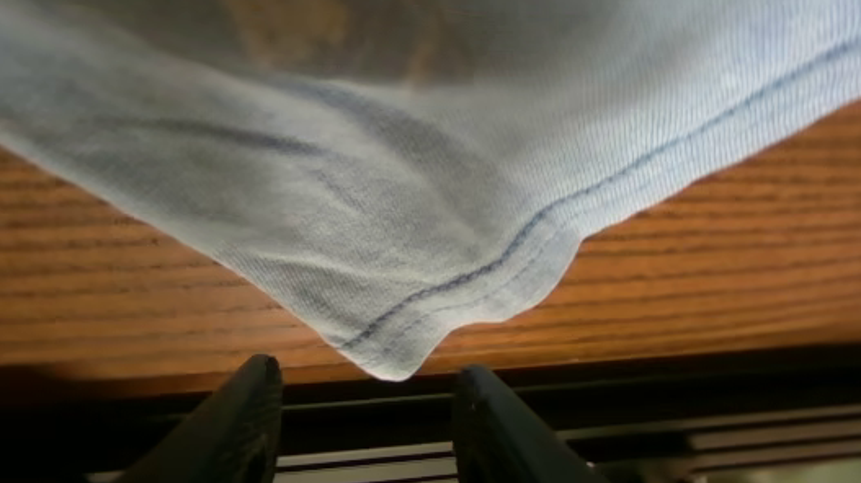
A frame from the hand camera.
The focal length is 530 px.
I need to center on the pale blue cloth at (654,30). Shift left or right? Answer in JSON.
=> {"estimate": "right"}
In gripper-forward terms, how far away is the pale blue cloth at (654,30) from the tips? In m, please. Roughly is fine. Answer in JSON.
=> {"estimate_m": 0.01}
